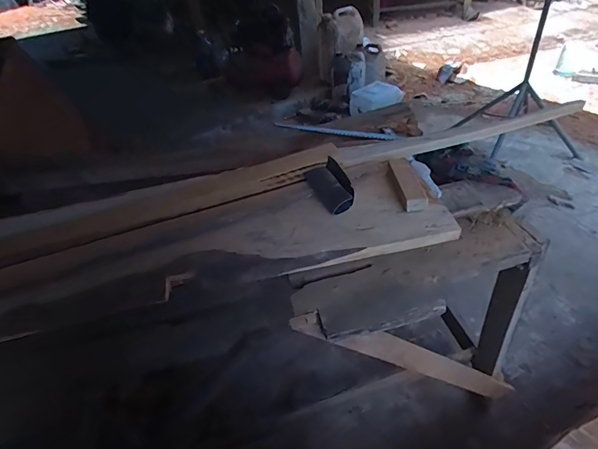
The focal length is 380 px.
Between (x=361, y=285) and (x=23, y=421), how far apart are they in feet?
1.776

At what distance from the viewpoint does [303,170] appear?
0.673 metres

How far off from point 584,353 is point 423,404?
0.486 metres

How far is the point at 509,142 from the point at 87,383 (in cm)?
244.0

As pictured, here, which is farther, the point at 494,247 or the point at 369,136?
the point at 369,136

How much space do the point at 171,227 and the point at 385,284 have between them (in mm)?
366

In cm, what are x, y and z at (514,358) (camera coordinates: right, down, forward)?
(64.8, 40.1, 112.9)

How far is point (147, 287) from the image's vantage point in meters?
0.554

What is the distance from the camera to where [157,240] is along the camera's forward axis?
0.617 m

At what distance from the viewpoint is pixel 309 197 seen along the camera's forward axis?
26.26 inches

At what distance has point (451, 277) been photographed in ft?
2.043

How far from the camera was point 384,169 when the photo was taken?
71.0cm

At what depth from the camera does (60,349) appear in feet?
1.847

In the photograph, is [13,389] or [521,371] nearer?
[13,389]

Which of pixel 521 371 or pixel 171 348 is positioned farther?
pixel 521 371

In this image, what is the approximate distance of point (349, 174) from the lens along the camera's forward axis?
679mm

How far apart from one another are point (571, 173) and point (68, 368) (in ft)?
7.594

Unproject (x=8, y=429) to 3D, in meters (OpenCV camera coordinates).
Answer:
(-0.416, 0.293, 0.539)

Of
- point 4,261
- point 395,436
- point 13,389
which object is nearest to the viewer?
point 13,389

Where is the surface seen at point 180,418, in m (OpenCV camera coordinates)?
(-0.350, 0.572, 1.112)

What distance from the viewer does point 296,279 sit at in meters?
0.650

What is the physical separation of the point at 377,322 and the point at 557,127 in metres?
2.465

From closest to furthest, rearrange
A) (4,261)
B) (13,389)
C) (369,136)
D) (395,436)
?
(13,389) < (4,261) < (369,136) < (395,436)
